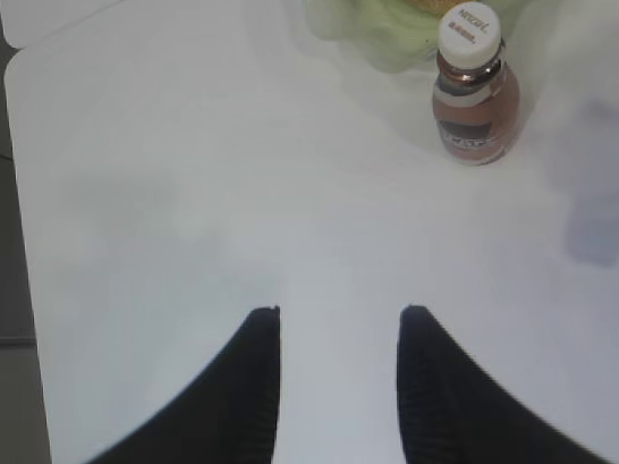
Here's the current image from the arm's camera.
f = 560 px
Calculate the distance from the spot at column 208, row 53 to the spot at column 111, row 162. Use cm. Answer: 14.2 centimetres
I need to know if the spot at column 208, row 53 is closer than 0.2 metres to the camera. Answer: no
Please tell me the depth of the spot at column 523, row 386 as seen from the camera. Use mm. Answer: 396 millimetres
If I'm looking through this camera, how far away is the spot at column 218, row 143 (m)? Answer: 0.514 metres
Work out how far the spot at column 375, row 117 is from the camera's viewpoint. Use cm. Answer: 46.7 centimetres
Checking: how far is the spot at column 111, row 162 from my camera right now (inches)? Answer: 21.7 inches
